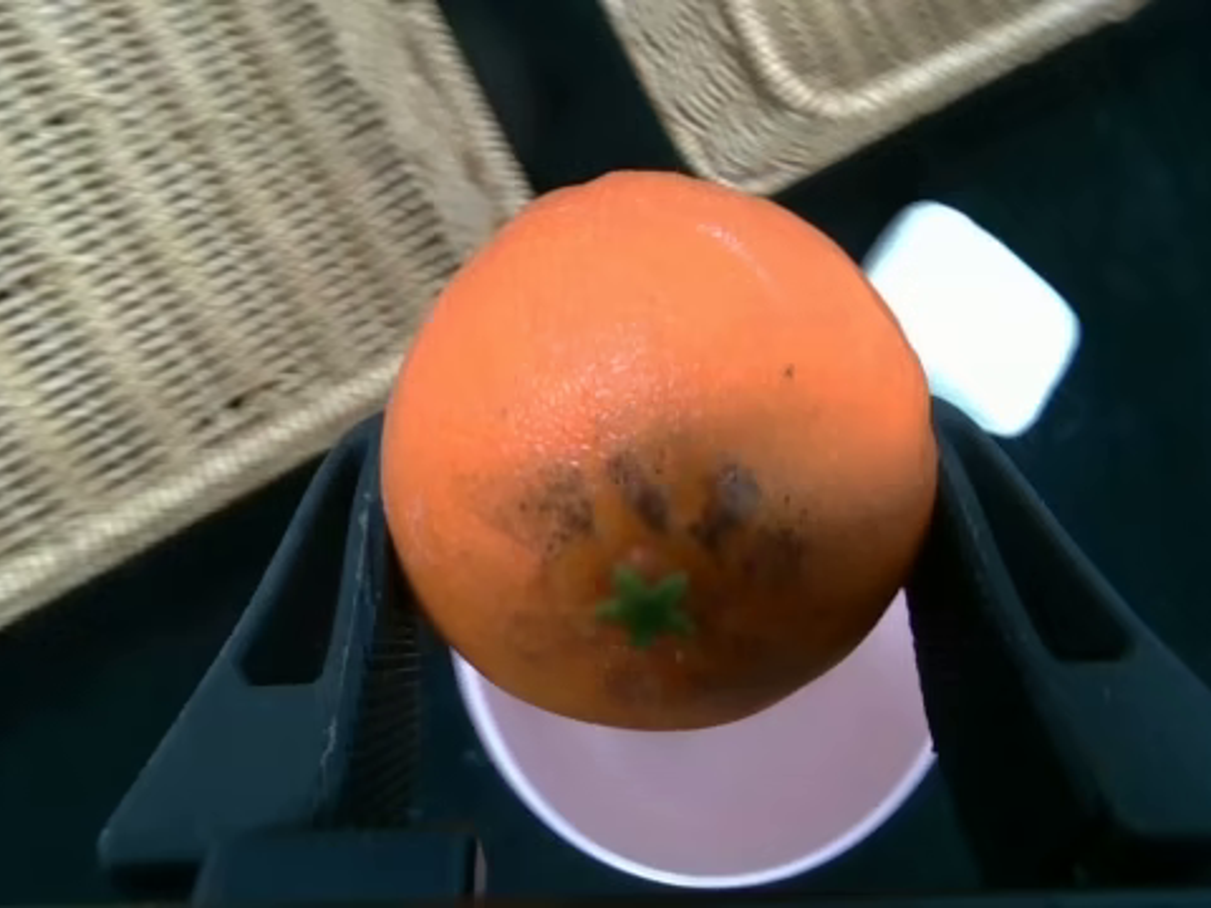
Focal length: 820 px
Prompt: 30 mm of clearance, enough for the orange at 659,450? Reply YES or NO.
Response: NO

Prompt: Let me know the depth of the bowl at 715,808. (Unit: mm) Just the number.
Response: 222

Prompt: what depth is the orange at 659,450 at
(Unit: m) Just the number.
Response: 0.079

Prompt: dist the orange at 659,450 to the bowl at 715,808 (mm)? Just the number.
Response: 176

